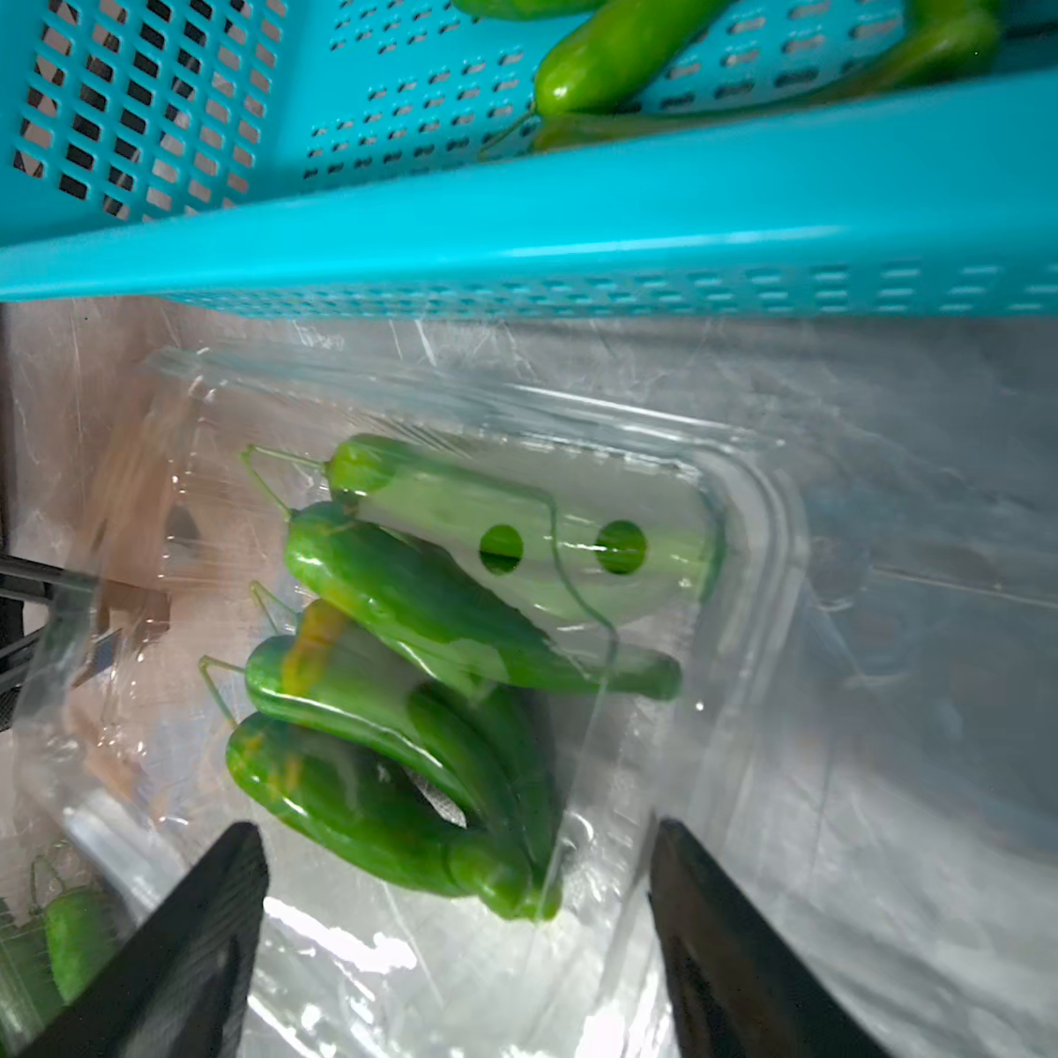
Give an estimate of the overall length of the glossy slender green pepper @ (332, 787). 9.9 cm.
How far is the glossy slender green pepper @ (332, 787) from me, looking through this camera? 15.6 cm.
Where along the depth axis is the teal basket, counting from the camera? 25.2 cm.
